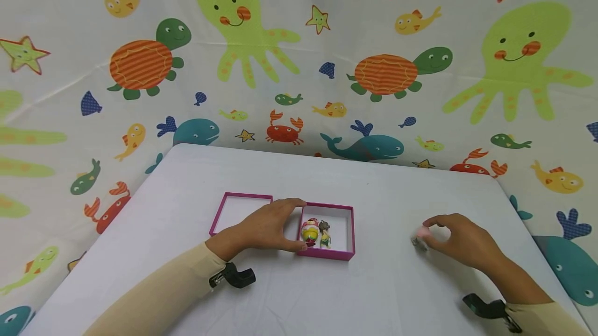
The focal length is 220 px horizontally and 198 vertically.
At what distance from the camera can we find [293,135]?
0.781 m

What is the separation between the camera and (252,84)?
0.638 metres

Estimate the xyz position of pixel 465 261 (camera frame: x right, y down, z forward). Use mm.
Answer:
(292, 188, 397)

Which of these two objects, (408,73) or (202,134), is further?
(202,134)

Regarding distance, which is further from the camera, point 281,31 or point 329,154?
point 329,154

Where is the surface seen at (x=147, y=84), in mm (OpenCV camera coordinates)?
(-390, -232, 544)

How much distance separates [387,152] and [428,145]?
121 millimetres

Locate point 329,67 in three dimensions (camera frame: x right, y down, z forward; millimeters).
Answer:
(68, -295, 576)

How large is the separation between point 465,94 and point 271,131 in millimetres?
569

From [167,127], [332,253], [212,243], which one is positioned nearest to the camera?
[212,243]

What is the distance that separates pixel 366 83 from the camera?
56.8 cm

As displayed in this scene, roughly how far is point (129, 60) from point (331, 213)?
1.978 feet

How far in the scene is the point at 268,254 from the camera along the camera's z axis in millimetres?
475

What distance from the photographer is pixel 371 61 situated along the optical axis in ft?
1.716

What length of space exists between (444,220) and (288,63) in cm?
55.7

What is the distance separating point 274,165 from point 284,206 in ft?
0.802

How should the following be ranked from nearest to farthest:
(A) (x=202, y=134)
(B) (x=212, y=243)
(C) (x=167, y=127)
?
(B) (x=212, y=243)
(C) (x=167, y=127)
(A) (x=202, y=134)

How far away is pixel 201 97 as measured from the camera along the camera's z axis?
2.110ft

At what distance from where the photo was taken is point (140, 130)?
56.8 cm

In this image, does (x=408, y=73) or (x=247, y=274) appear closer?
(x=247, y=274)

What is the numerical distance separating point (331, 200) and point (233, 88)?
460 mm

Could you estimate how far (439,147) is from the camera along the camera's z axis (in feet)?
2.149

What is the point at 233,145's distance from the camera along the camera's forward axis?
798 mm
